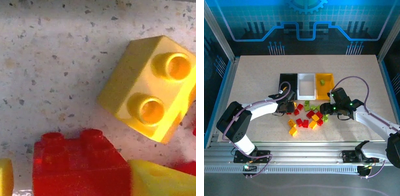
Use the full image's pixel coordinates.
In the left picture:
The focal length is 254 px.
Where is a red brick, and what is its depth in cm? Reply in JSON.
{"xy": [75, 150], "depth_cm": 9.7}
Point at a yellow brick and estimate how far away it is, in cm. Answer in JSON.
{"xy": [153, 86], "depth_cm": 8.2}
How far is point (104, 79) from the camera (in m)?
0.110
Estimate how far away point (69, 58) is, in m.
0.108
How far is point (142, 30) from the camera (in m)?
0.110
